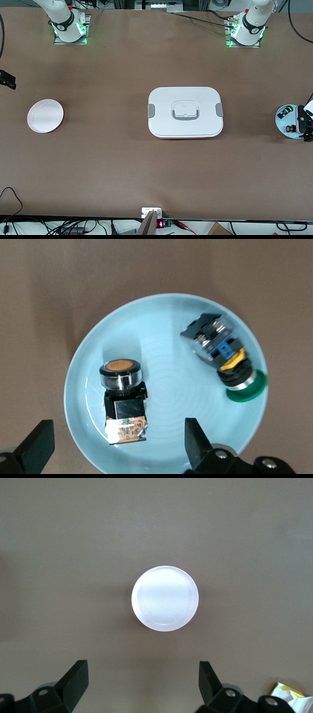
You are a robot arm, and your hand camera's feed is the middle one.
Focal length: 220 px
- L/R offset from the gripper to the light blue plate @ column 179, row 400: right 5.4 centimeters
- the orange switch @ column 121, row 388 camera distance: 17.9 centimeters
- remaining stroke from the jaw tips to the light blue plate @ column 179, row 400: 5.4 centimeters
